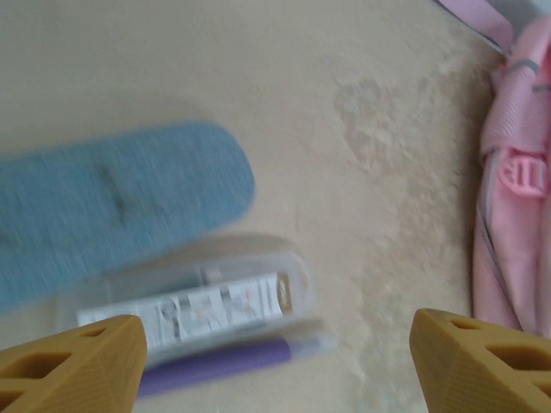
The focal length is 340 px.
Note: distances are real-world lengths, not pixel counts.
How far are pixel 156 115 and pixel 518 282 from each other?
0.992ft

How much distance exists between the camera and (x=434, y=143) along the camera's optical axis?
314 mm

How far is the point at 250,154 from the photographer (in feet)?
0.724

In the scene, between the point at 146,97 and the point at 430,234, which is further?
the point at 430,234

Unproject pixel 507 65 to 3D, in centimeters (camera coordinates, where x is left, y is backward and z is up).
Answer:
(-23.5, -33.2, 13.9)

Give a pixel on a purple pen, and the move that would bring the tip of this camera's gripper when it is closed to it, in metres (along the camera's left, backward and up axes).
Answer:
(219, 363), offset (0.029, -0.088, -0.052)

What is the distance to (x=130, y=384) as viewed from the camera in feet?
0.284

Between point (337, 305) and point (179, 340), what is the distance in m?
0.118

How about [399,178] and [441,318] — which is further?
[399,178]

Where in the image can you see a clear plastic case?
[194,305]

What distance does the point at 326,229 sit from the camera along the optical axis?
0.797ft

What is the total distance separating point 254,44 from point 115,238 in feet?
0.536

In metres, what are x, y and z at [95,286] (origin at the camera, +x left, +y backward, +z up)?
(0.084, -0.159, -0.039)

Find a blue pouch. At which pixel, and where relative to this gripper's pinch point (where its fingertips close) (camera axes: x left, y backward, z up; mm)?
(112, 206), offset (69, -49, 33)

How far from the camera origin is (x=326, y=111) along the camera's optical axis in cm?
25.5

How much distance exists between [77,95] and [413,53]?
0.287 m

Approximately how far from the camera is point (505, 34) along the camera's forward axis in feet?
1.322

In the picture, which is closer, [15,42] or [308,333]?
[15,42]

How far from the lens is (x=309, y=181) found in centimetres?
24.1

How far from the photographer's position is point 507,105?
0.992 ft
